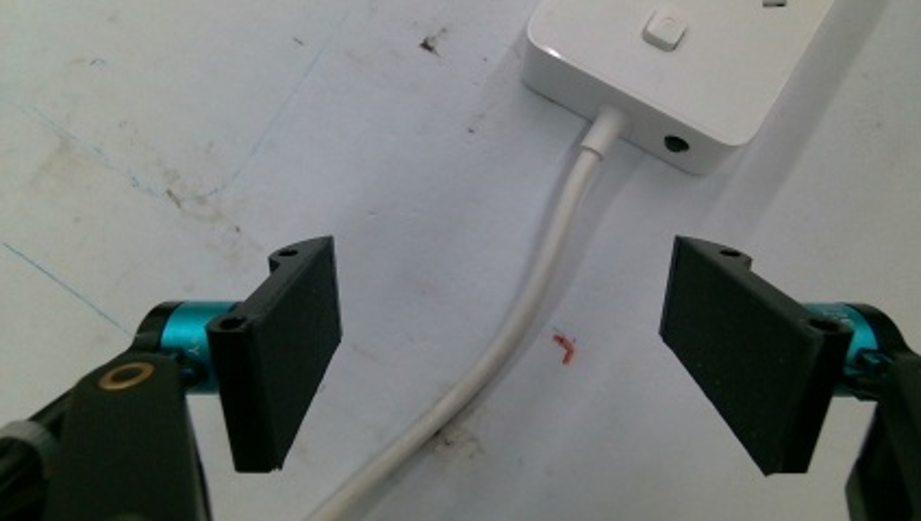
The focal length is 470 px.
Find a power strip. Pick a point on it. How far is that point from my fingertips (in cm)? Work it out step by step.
Where the fingertips would meet: at (500, 291), depth ≈ 11.4 cm
Power strip: at (689, 61), depth ≈ 15.9 cm
Ahead = object depth - fingertip depth = 15.9 - 11.4 = 4.5 cm
Right of the fingertips ≈ 6.8 cm
Down from the fingertips ≈ -7.5 cm
Total distance = √(ahead² + right² + down²) = √(4.5² + 6.8² + (-7.5)²) = 11.1 cm
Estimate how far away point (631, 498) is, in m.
0.17
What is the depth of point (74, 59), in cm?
21.6
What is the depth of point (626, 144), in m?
0.18
